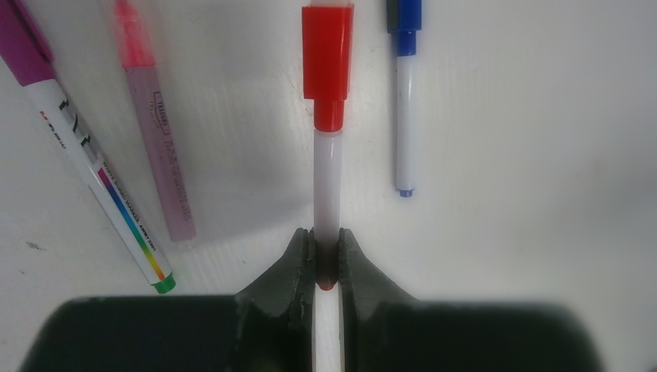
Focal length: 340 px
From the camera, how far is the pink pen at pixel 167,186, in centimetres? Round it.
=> It's 15 centimeters away.
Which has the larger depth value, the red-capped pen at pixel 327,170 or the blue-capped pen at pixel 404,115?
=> The blue-capped pen.
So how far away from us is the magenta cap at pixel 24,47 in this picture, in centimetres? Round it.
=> That's 12 centimeters.
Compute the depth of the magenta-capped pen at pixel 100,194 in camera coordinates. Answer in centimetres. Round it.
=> It's roughly 14 centimeters from the lens.
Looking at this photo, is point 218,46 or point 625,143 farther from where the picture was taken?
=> I think point 625,143.
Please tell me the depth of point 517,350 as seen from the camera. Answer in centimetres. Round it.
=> Looks like 3 centimeters.
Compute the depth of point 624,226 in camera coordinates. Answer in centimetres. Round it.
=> About 25 centimeters from the camera.
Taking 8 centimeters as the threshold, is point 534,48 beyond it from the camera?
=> yep
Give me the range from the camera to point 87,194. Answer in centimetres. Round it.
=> Depth: 14 centimeters.
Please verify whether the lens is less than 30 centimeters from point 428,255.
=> yep
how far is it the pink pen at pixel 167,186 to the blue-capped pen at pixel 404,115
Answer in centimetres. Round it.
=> I get 11 centimeters.
